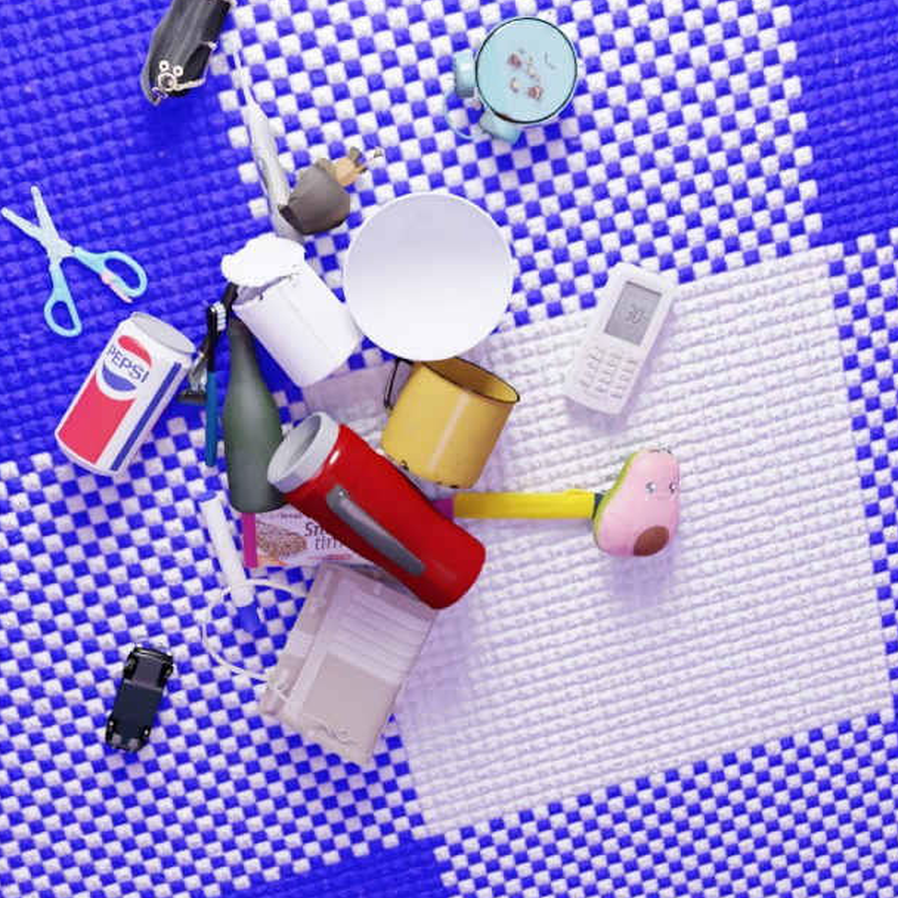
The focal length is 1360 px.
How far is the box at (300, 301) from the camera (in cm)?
116.1
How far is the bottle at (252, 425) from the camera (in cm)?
120.5
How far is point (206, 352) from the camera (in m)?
1.186
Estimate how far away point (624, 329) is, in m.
1.227
